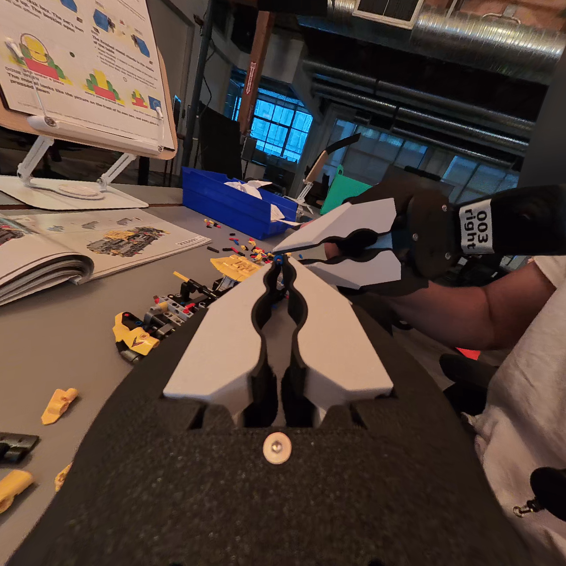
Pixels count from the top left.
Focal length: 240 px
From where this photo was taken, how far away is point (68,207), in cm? 42.3cm.
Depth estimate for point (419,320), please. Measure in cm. 33.9cm.
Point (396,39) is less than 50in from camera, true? No.
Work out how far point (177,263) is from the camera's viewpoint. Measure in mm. 384mm.
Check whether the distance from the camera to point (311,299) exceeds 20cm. No.
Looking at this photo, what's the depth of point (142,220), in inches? 19.1in.
